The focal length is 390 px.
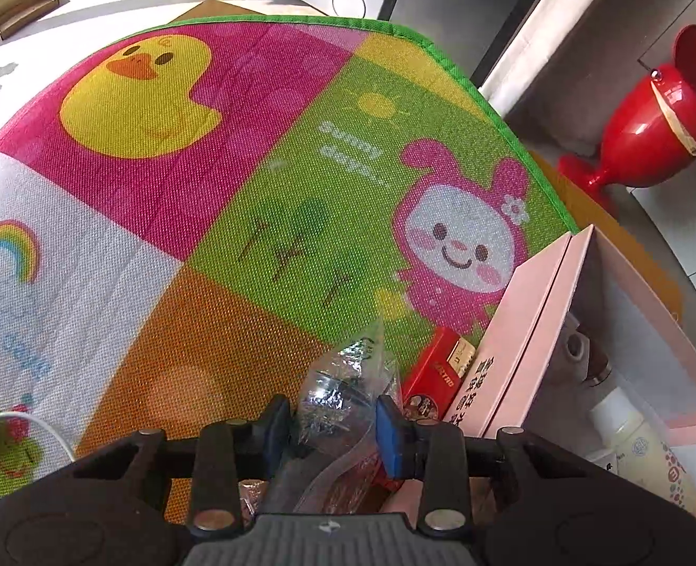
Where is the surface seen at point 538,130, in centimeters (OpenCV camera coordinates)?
(62.5, -50.8, 111.1)

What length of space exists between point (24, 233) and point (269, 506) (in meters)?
0.187

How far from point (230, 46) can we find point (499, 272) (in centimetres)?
23.9

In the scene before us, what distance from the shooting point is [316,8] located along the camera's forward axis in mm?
1102

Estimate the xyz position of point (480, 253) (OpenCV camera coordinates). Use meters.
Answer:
(0.078, -0.018, 0.222)

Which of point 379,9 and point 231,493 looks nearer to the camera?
point 231,493

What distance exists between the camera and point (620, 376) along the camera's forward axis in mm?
213

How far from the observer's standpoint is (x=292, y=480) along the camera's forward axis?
4.55 inches

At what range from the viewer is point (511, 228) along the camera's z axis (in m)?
0.235

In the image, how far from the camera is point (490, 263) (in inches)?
8.72

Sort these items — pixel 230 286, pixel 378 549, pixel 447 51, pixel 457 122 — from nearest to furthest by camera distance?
1. pixel 378 549
2. pixel 230 286
3. pixel 457 122
4. pixel 447 51

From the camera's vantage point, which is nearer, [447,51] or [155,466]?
[155,466]

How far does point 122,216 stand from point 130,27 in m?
1.285

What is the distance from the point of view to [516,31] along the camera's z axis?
30.48 inches

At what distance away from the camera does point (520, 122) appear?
1.090m

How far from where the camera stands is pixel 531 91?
0.925m

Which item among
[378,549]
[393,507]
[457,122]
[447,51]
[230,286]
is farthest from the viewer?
[447,51]

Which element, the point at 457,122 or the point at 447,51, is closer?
the point at 457,122

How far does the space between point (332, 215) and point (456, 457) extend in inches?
6.06

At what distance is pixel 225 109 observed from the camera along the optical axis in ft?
0.715

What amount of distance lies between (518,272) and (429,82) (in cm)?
15.7

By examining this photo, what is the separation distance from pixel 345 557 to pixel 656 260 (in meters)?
1.567

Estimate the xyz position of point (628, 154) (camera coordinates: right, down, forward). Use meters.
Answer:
(0.721, -0.343, 0.777)
